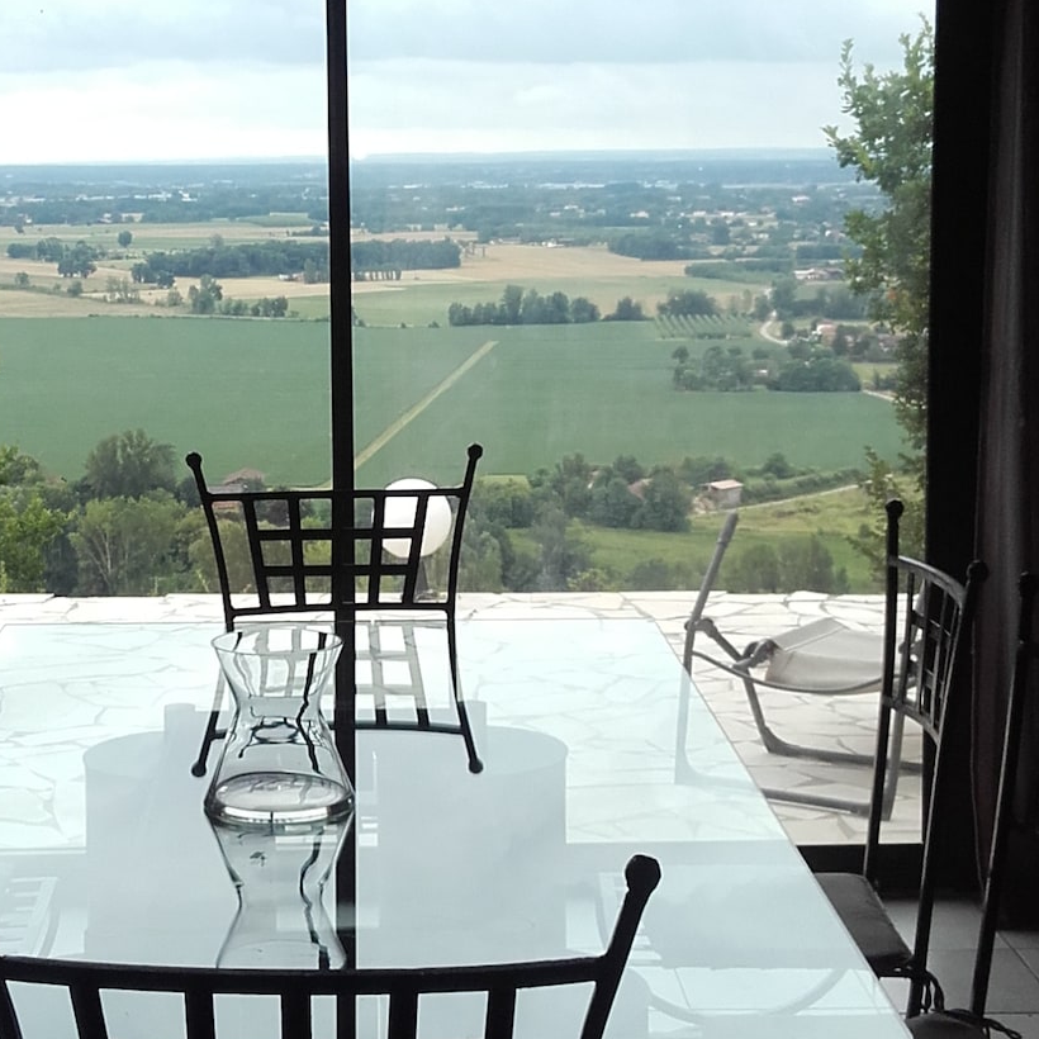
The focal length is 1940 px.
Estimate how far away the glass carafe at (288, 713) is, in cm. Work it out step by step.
Opposite edges: (278, 622), (278, 829)
Actual span: about 26.0 cm
Apparent span = 829 - 622 = 207 px
Depth = focal length * actual span / apparent span = 1940 * 26.0 / 207 = 243.7 cm
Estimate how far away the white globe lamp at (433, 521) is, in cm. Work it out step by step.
Opposite edges: (423, 480), (423, 560)
Actual span: about 16.3 cm
Apparent span = 560 - 480 = 80 px
Depth = focal length * actual span / apparent span = 1940 * 16.3 / 80 = 395.3 cm
